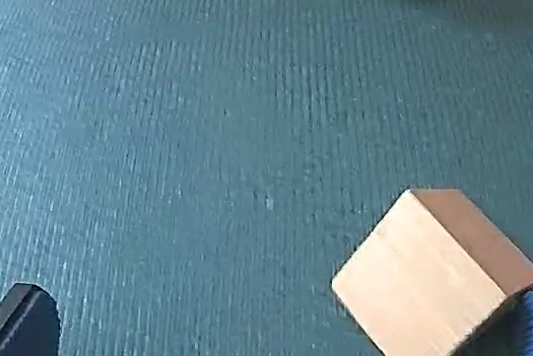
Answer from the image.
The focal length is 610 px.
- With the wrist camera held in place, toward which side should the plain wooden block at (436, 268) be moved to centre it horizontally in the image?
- left
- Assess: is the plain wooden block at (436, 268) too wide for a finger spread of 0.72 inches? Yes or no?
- yes
